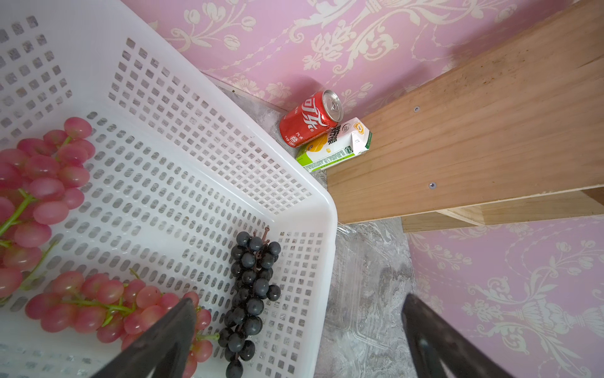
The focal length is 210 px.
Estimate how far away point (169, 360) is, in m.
0.081
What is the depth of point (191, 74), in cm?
20.6
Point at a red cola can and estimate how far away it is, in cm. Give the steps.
Pixel: (317, 114)
Edges: (283, 138), (339, 100)
Apparent size = sqrt((339 - 283)**2 + (138 - 100)**2) = 68 px
True size ~ 12.1 cm
Depth = focal length * true size / apparent size = 210 * 12.1 / 68 = 37.4 cm
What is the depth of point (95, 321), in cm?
17.2
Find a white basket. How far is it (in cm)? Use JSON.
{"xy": [193, 177], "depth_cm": 28.5}
